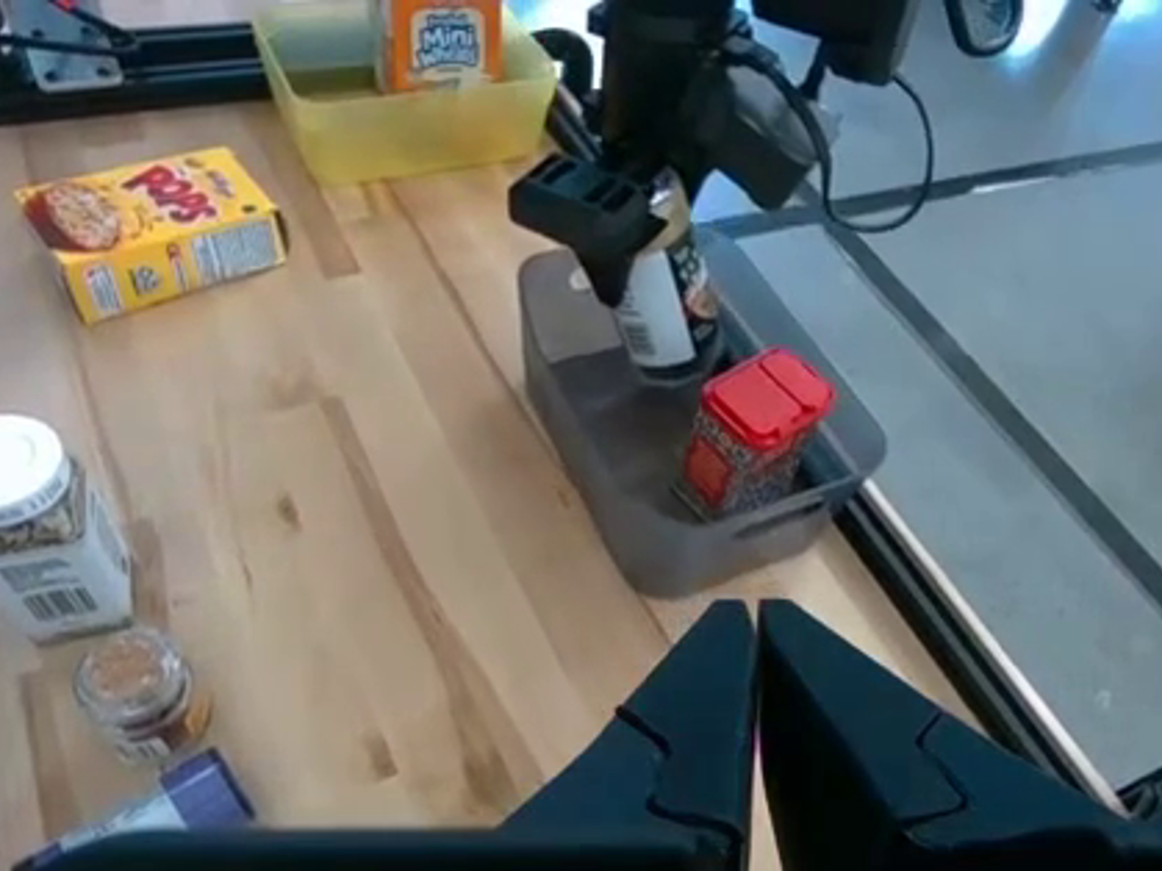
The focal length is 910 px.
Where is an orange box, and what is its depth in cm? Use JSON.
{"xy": [417, 42], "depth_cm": 59.9}
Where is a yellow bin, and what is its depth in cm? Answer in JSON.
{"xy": [373, 137], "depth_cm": 60.2}
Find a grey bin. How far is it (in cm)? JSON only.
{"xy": [614, 417], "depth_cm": 54.6}
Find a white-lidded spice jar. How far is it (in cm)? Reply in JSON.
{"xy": [34, 528], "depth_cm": 33.9}
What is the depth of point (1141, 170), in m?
2.684
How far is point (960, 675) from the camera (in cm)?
47.7
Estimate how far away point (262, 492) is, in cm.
46.8
